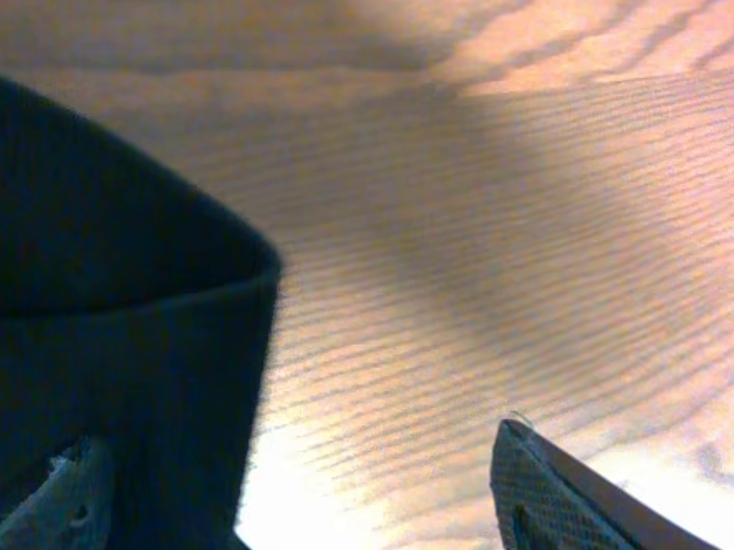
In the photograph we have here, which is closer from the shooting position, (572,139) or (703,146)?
(572,139)

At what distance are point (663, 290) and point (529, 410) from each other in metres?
0.10

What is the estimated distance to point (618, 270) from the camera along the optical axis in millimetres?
265

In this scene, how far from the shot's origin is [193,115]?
7.17 inches

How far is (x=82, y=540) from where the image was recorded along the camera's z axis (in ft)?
0.26

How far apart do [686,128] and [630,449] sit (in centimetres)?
16.2

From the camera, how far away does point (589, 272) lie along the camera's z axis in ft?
0.84

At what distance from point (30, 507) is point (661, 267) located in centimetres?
28.4

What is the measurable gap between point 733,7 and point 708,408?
0.21m

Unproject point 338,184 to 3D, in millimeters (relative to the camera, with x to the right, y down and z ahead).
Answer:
(-11, -34, 205)

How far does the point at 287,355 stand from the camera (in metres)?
0.19

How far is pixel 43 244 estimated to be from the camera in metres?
0.14

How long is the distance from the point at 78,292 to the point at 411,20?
0.554 ft

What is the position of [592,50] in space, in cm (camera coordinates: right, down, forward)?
(10.5, -10.5, 26.5)

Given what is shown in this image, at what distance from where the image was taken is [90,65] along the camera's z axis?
16.8cm

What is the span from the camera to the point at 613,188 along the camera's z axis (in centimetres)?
26.7

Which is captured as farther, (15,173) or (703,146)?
(703,146)

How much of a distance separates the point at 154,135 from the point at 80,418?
0.10 m

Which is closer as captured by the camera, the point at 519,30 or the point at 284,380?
the point at 284,380

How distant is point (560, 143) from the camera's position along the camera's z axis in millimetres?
254

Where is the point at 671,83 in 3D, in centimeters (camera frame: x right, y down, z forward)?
(15.1, -9.6, 28.8)

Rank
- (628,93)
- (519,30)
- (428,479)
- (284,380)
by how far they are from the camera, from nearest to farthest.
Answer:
(284,380) < (428,479) < (519,30) < (628,93)

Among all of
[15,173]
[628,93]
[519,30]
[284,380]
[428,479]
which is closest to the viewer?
[15,173]
